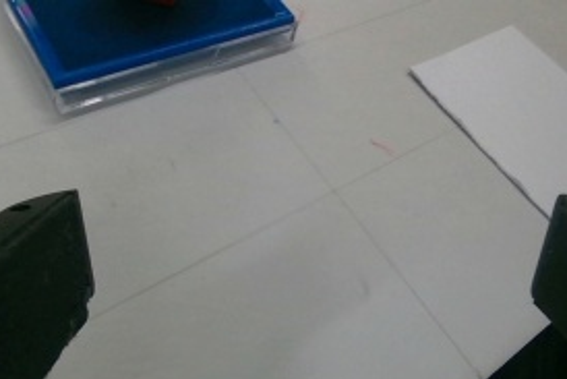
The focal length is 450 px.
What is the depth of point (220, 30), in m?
0.235
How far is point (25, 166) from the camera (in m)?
0.196
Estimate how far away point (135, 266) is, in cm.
18.4
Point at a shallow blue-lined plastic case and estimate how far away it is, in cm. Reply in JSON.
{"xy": [114, 48], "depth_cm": 21.7}
